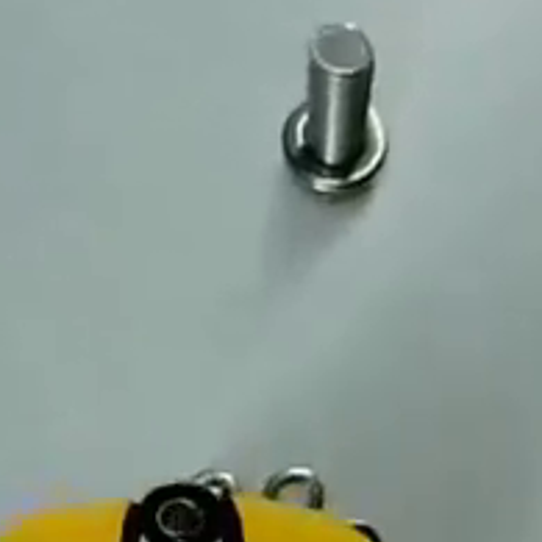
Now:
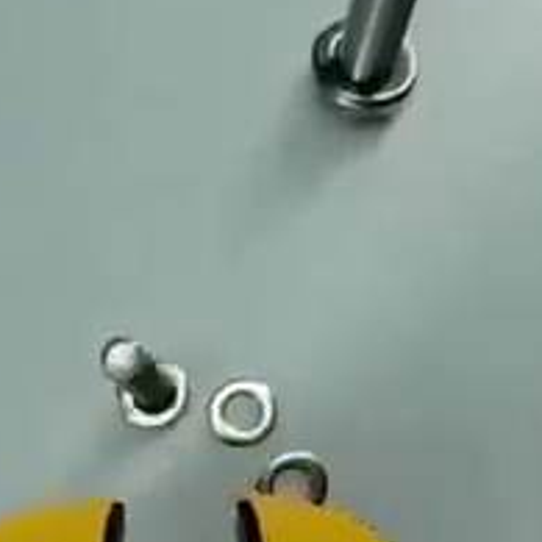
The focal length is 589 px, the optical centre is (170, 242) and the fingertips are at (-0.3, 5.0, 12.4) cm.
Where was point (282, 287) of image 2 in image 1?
[294, 370]
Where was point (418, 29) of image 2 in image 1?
[378, 98]
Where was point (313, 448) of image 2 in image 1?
[314, 470]
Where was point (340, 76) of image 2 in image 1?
[313, 161]
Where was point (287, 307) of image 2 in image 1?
[302, 385]
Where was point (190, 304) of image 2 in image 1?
[211, 399]
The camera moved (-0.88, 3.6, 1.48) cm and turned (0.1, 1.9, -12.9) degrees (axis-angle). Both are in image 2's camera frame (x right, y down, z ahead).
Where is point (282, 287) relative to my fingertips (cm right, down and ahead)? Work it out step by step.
Same point in image 1: (294, 370)
Lens distortion: small
With the camera's turn undone = (294, 370) rotated by (-0.1, -1.9, 12.9) degrees = (242, 393)
Disparity in y = 393 - 287 = 106 px
Pixels from centre = 393 - 242 = 151 px
Depth = (focal length × move down - pixels from centre × move ahead) / disparity = (589 × 3.6 - 151 × 1.48) / 106 = (2120.4 - 223.48) / 106 = 1896.92 / 106 = 17.9 cm
Right of the camera = (x - centre x) × depth / focal length = (282 - 170) × 17.9 / 589 = 3.4 cm
Down from the camera = (y - centre y) × depth / focal length = (287 - 242) × 17.9 / 589 = 1.4 cm
Offset = (right, down, depth) - fingertips = (3.4, 1.4, 17.9) - (-0.3, 5.0, 12.4) = (3.7, -3.6, 5.5) cm
If I closed now, would that point be between the fingertips? no
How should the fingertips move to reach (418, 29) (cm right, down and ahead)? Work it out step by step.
Same point in image 1: (378, 98)
Lens distortion: too large to triangulate
Estimated depth ≈ 20.3 cm
Right of the camera ≈ 9.6 cm
Down from the camera ≈ -8.3 cm
Offset = (right, down, depth) - fingertips = (9.6, -8.3, 20.3) - (-0.3, 5.0, 12.4) = (9.9, -13.3, 7.9) cm
If I closed now, would that point be between the fingertips? no
